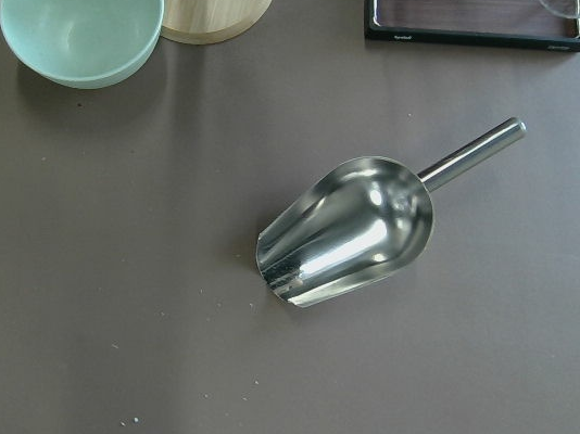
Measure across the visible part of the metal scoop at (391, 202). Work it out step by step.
Physical span ~ 24.1 cm
Opposite edges: (268, 284), (517, 119)
Apparent span = sqrt((517 - 268)**2 + (284 - 119)**2) = 299 px
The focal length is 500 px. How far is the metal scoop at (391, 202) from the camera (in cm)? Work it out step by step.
Distance from the camera = focal length * physical span / apparent span = 500 * 24.1 / 299 = 40.3 cm
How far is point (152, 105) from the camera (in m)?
0.457
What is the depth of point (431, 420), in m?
0.413
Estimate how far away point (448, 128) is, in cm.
45.9
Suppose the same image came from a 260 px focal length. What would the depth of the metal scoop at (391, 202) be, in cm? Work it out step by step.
Distance from the camera = focal length * physical span / apparent span = 260 * 24.1 / 299 = 21.0 cm
